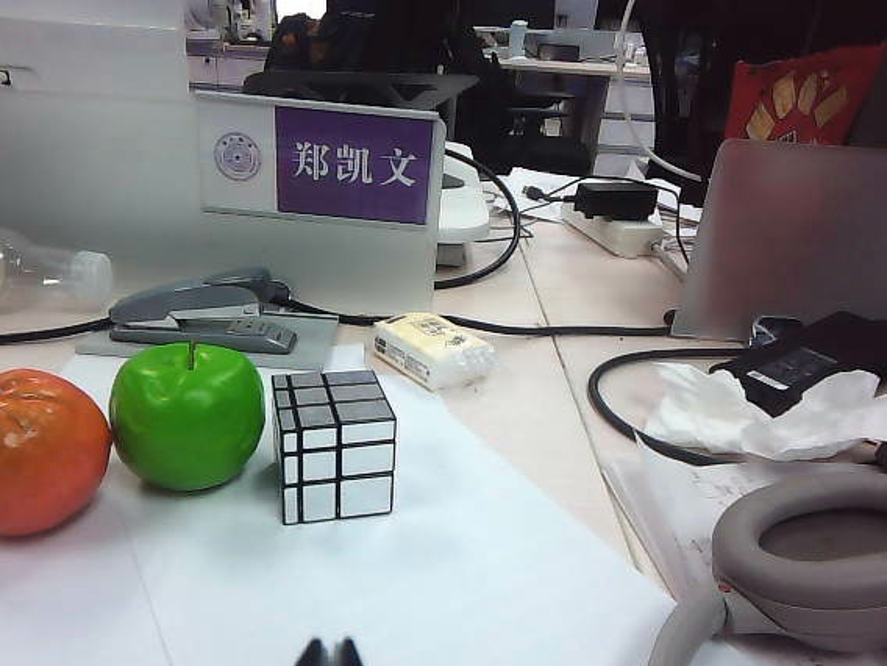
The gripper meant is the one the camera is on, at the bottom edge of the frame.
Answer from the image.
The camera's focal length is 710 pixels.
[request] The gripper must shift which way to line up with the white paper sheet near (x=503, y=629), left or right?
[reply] right
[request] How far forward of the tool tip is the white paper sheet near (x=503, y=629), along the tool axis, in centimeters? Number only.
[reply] 14.6
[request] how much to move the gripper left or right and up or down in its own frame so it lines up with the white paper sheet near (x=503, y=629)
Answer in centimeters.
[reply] right 5.3, then down 17.7
